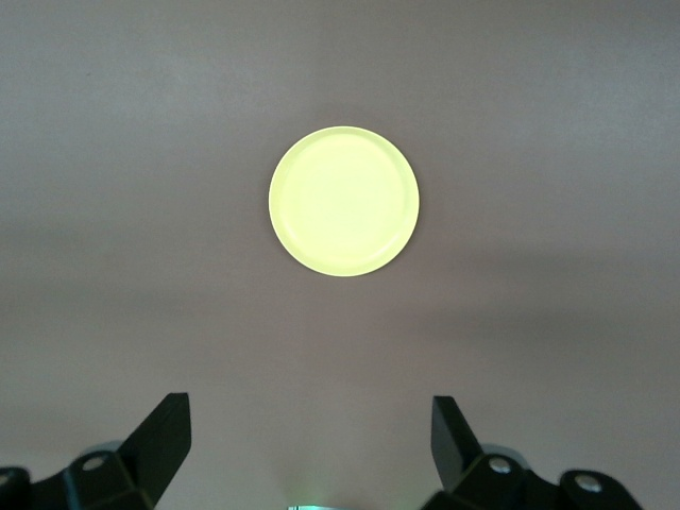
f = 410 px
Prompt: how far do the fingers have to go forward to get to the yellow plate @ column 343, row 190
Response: The yellow plate @ column 343, row 190 is 0.369 m ahead.

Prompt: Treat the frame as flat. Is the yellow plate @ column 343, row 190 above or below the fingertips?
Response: In the frame, the yellow plate @ column 343, row 190 is above the fingertips.

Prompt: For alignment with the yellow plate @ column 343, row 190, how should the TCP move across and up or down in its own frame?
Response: It's 0.016 m right and 0.101 m up in the gripper's frame.

